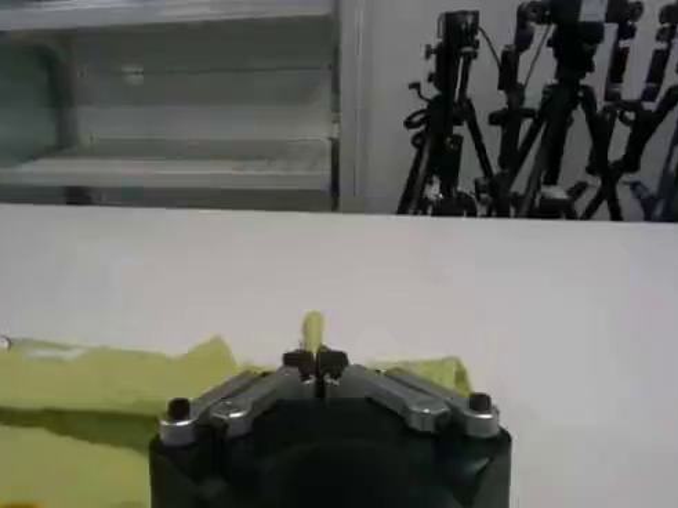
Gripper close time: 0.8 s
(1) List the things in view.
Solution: Gripper, yellow-green cloth, white table, shelves, black tripods
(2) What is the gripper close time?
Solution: 0.8 s
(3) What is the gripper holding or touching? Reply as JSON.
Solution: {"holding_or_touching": "yellow-green cloth"}
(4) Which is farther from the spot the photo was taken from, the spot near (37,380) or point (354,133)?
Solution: point (354,133)
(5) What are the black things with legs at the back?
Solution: Tripods
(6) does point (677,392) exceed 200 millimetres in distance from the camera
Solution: yes
